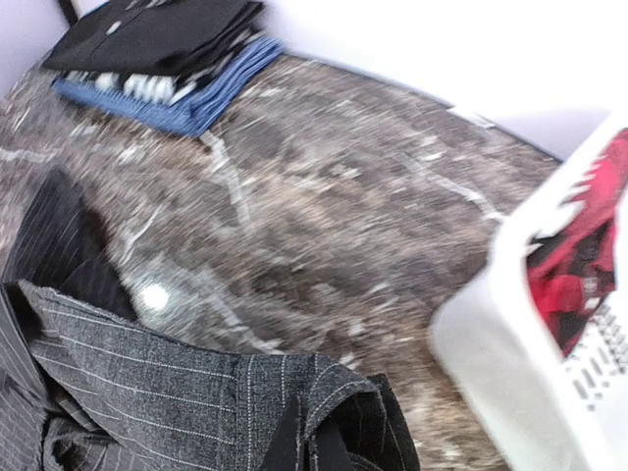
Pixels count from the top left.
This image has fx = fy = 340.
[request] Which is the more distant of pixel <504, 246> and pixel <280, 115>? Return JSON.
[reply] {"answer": "pixel <280, 115>"}
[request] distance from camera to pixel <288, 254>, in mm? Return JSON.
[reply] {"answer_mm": 316}
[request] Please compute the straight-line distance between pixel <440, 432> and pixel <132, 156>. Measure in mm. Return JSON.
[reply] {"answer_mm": 437}
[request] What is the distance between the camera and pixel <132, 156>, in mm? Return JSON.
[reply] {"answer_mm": 357}
